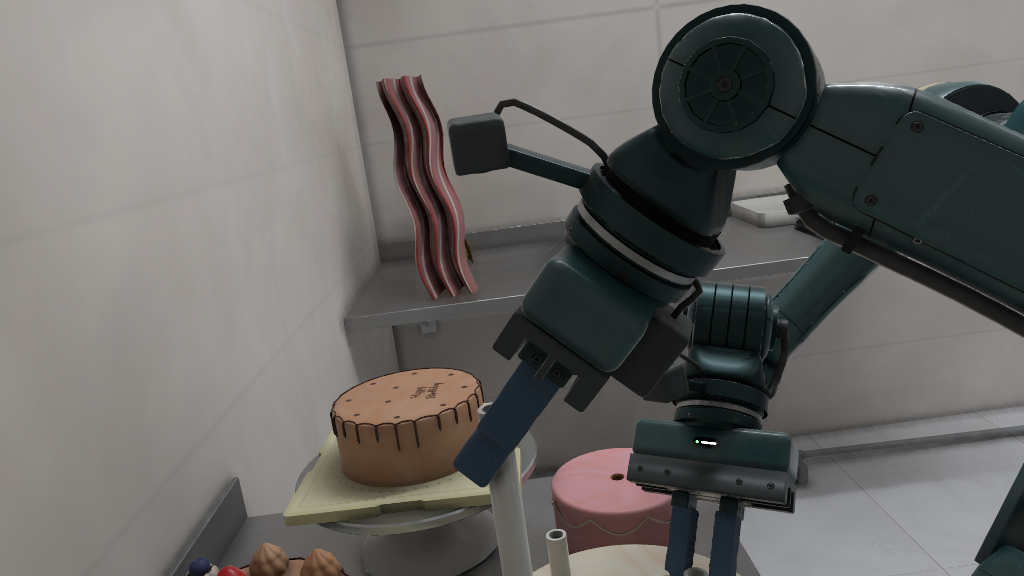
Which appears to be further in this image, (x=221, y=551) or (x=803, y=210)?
(x=221, y=551)

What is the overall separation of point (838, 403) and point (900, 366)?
9.72 inches

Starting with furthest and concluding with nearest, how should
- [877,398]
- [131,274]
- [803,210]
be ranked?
[877,398] > [131,274] > [803,210]

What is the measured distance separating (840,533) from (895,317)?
0.868m

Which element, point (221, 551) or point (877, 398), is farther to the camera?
point (877, 398)

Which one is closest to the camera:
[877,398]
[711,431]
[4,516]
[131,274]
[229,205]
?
[711,431]

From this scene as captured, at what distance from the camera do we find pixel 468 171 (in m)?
0.320

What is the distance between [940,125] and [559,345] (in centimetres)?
15.8

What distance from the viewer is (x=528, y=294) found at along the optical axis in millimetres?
302

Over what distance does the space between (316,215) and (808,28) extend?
1.659 m

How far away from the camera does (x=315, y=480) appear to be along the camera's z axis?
827mm

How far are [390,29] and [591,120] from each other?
0.685 m

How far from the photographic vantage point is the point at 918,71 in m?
2.396

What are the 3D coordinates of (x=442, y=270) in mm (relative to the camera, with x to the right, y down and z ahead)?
(-172, -43, 1854)

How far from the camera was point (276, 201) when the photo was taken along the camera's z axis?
4.547 feet

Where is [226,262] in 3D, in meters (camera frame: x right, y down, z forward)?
(-0.417, -0.037, 1.095)

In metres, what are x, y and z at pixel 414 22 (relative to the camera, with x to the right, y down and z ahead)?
(-0.300, -0.817, 2.307)

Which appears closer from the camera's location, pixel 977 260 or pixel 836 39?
pixel 977 260

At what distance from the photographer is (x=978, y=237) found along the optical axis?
0.852 feet

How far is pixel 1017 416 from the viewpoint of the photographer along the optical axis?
260.3 centimetres

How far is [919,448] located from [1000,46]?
1.319m

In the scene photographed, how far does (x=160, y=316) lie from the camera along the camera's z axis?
867 mm

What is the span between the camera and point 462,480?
783 millimetres
